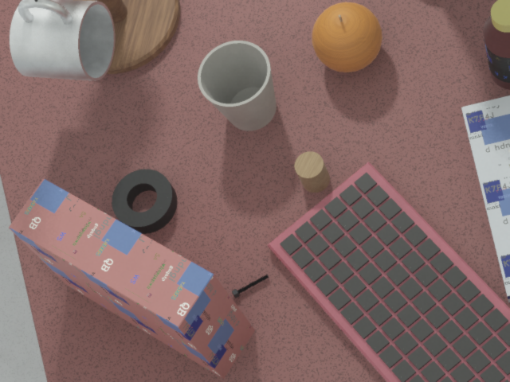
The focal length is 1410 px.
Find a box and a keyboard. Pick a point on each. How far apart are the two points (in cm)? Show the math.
Box: pixel (134, 277), depth ≈ 123.4 cm
Keyboard: pixel (397, 286), depth ≈ 132.8 cm
Difference across the image ≈ 24.1 cm
Depth difference = 132.8 - 123.4 = 9.4 cm
Straight-line distance = √(difference across the image² + depth difference²) = √(24.1² + 9.4²) = 25.9 cm
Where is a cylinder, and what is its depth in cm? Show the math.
Location: (312, 172)
Edge pixels: (300, 178), (325, 165)
Apparent size = √((325 - 300)² + (178 - 165)²) = 28 px
Physical size ≈ 2.7 cm
Distance from the camera = focal length · physical size / apparent size = 1410 · 2.7 / 28 = 136.0 cm
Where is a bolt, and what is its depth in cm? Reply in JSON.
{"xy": [237, 292], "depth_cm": 137.2}
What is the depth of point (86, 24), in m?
1.439
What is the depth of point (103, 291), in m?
1.289
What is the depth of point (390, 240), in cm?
134.5
